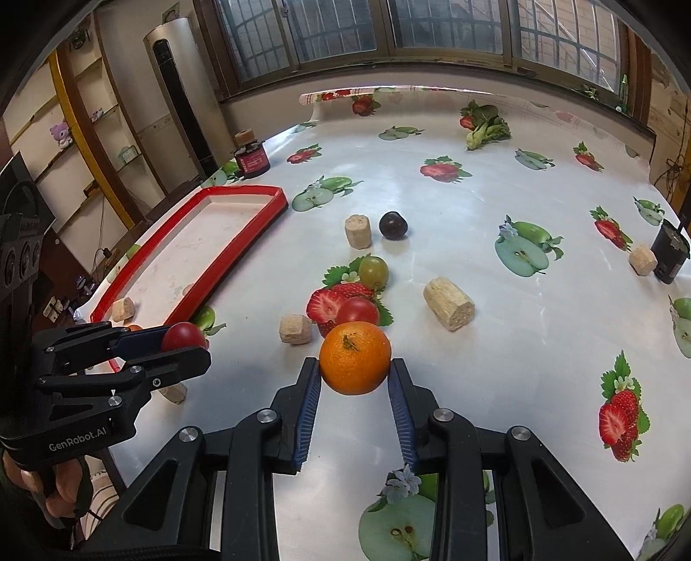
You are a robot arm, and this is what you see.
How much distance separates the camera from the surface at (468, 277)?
~219 mm
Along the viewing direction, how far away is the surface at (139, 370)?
~98 mm
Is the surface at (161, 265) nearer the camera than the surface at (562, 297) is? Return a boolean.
false
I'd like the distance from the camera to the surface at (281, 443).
~70 mm
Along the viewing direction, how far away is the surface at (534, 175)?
~307 mm
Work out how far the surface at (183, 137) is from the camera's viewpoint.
~1409 mm
